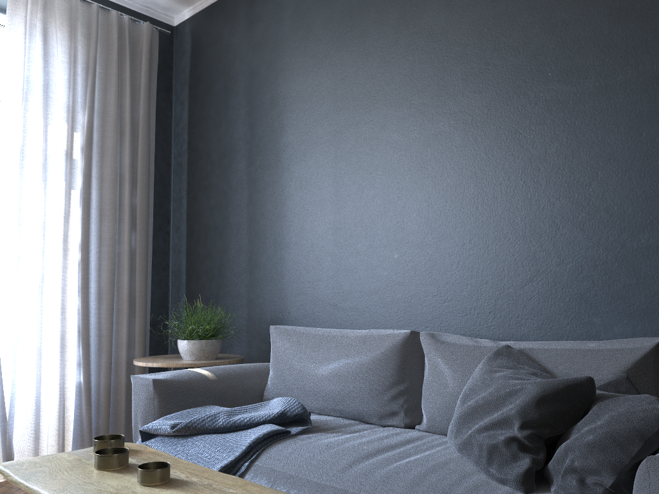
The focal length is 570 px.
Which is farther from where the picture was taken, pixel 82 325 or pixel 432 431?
pixel 82 325

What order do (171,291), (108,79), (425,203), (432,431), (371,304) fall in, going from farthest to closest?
(171,291) > (108,79) > (371,304) > (425,203) > (432,431)

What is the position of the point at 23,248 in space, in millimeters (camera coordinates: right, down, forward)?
(-1679, -41, 3131)

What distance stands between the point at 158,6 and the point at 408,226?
104 inches

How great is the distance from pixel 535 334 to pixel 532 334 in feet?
0.03

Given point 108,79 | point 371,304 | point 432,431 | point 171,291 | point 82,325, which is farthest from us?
point 171,291

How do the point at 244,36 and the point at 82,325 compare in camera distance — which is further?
the point at 244,36

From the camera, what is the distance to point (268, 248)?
3.34 meters

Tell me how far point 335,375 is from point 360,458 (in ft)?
1.97

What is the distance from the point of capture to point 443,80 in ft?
8.48

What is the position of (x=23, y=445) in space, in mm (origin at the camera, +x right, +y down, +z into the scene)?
(-1673, 1035, 3119)

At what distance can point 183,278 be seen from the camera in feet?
12.9

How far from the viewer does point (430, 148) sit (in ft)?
8.57

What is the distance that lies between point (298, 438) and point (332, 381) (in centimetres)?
39

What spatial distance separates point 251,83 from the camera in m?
3.54

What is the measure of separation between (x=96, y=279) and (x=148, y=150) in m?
0.91

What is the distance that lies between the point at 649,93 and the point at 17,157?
3092 millimetres

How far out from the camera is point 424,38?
267 cm

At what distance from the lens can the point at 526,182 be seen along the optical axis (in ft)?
7.51

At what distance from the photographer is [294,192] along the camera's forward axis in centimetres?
322

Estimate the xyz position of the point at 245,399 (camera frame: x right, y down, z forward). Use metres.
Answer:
(-0.40, 0.68, 2.71)

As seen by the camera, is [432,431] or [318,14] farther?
[318,14]

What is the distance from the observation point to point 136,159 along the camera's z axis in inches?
147
